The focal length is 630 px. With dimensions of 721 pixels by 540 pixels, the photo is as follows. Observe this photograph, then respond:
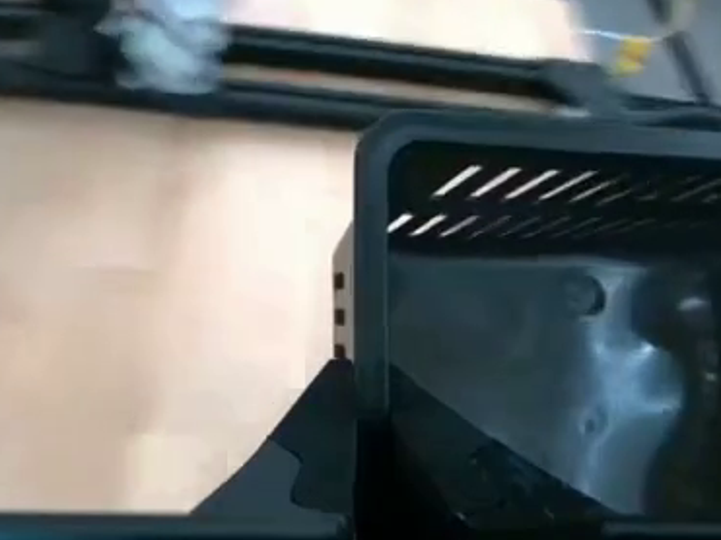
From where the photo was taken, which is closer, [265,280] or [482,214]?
[482,214]

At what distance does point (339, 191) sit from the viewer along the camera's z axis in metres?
0.39

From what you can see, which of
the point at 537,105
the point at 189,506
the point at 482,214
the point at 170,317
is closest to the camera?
the point at 482,214

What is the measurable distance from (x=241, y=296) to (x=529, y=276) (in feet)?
0.64

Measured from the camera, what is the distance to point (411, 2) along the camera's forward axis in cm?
49.2

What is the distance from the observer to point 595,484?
17.0 cm

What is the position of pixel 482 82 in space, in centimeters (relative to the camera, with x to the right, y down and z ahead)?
(8.4, -13.1, 45.2)

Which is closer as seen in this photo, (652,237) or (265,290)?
(652,237)

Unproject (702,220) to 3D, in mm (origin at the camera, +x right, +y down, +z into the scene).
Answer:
(82, -12, 161)

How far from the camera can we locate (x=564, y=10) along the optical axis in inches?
21.11

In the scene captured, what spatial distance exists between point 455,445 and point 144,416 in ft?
0.83

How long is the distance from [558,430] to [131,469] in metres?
0.20

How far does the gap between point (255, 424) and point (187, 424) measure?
0.03 meters

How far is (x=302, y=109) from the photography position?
0.40m

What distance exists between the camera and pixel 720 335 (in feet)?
0.63

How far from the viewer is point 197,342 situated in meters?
0.32

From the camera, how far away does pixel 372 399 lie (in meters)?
0.09

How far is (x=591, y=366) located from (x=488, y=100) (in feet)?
1.00

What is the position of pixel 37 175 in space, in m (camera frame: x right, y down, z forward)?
(-0.186, -0.054, 0.344)

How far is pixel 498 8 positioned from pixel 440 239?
1.357 feet

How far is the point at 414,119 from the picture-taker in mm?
99

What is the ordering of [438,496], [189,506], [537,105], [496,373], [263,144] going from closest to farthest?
[438,496] < [496,373] < [189,506] < [263,144] < [537,105]

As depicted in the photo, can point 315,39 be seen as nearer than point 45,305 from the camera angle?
No
